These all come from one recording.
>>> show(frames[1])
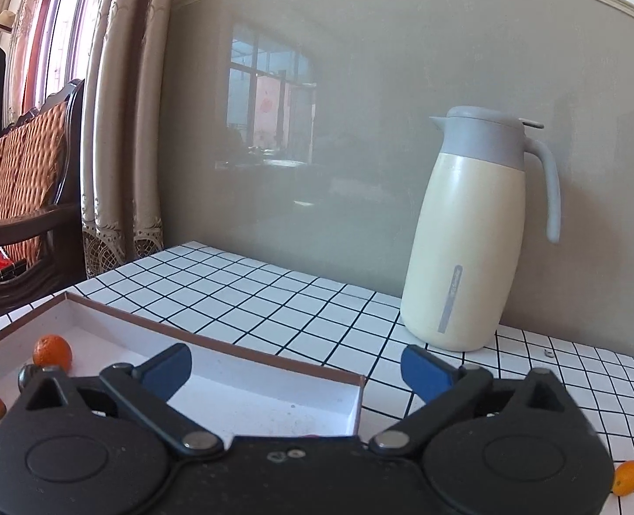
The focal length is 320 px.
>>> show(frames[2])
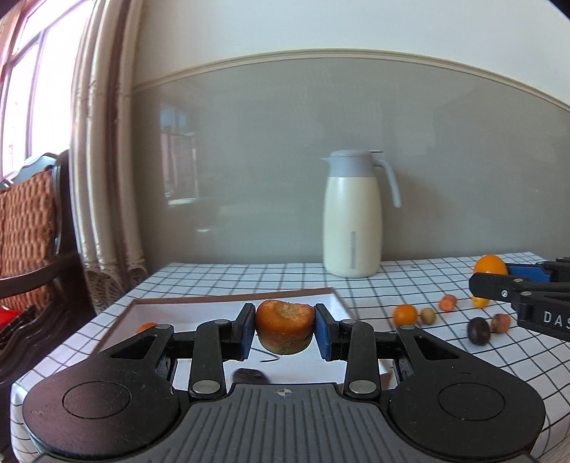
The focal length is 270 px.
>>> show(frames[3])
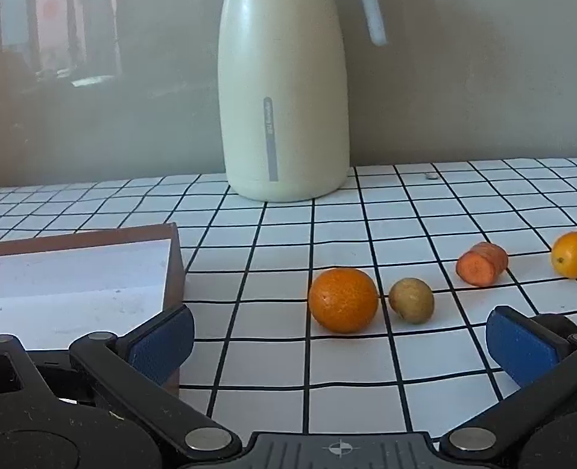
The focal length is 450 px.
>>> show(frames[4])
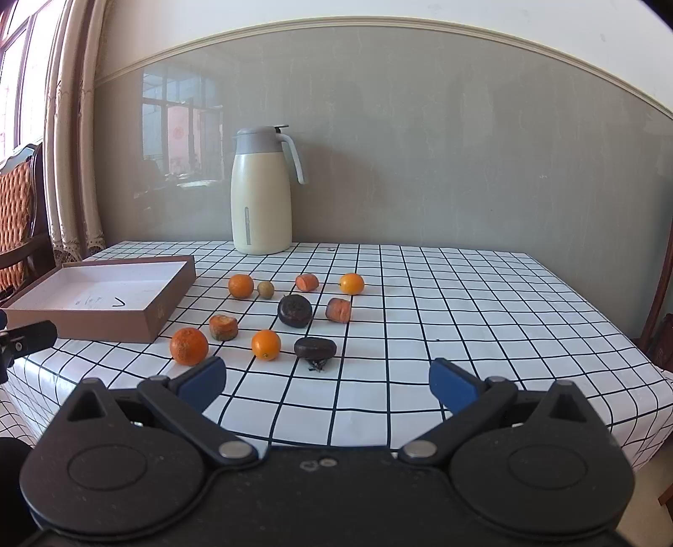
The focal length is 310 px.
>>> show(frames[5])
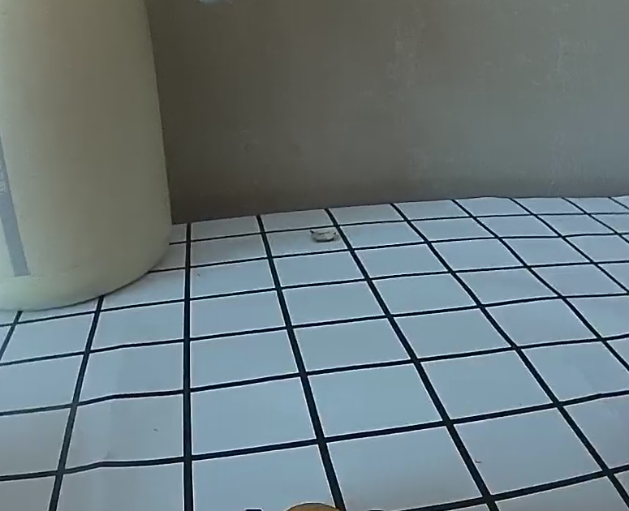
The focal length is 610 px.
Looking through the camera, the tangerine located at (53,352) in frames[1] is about 21.2 cm away.
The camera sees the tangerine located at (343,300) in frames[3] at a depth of 24.1 cm.
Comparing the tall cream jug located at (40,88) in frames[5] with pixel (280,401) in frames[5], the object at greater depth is the tall cream jug located at (40,88) in frames[5].
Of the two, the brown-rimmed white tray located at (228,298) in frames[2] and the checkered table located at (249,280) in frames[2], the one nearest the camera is the brown-rimmed white tray.
